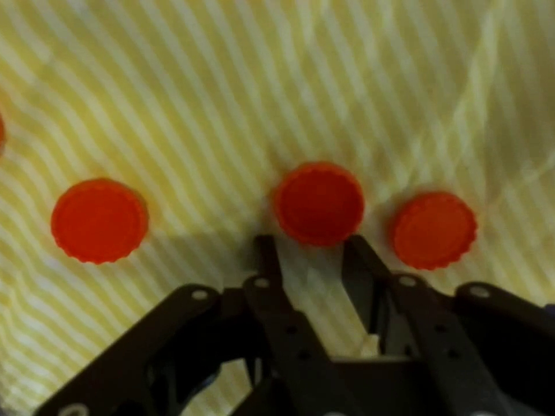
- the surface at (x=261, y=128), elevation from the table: 0.0 in
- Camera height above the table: 5.4 in
